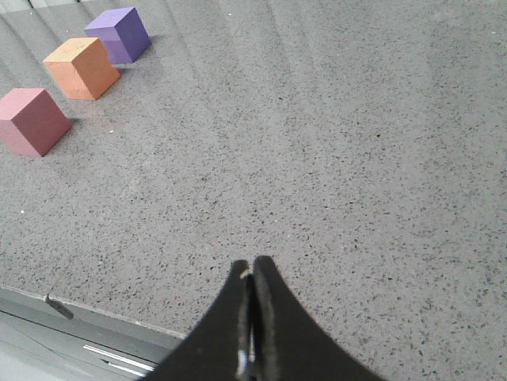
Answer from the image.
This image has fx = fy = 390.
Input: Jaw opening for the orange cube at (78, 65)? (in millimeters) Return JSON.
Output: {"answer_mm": 83}
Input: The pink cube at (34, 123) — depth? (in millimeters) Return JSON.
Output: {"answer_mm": 467}
